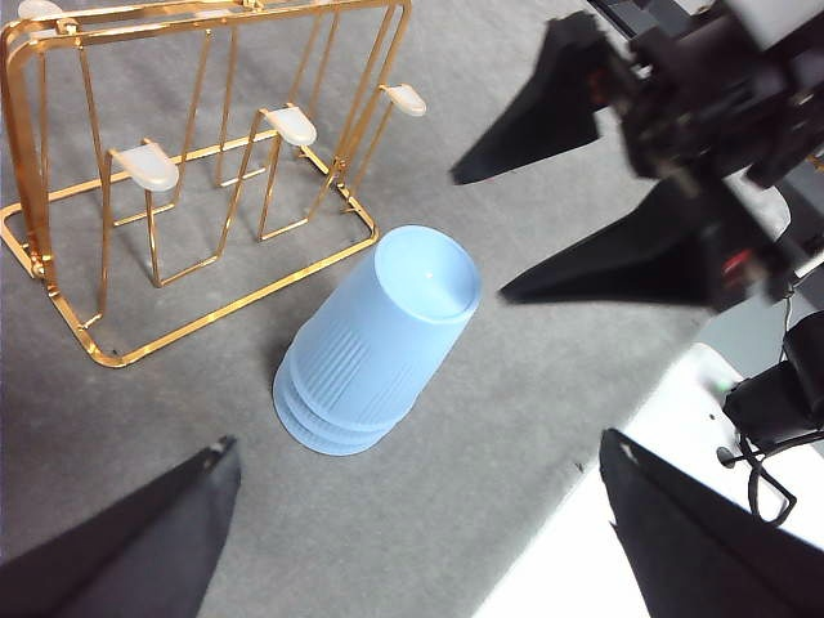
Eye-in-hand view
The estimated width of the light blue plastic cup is 68 millimeters.
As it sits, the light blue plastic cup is 152 millimeters tall.
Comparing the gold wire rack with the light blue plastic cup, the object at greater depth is the light blue plastic cup.
